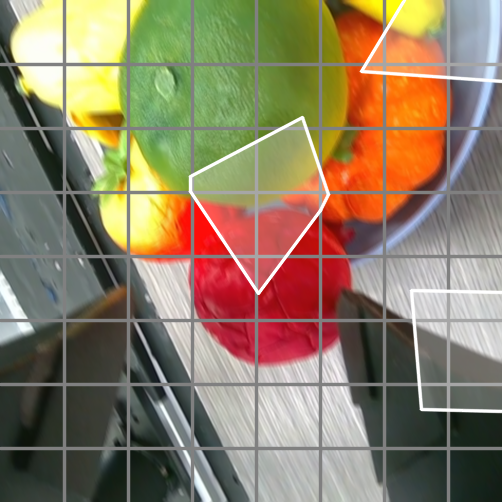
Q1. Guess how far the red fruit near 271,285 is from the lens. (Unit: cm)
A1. 14.5

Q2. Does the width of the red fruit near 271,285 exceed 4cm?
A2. Yes.

